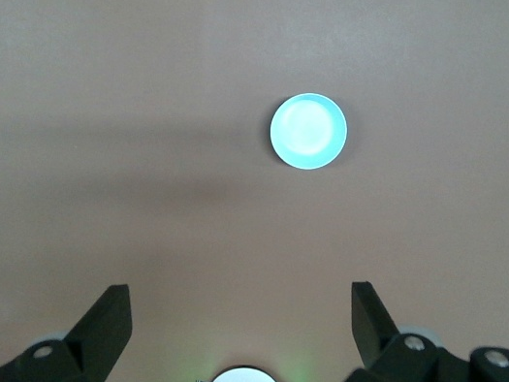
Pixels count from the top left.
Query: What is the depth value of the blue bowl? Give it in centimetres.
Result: 63.2 cm
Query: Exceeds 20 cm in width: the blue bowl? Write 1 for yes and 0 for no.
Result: 0
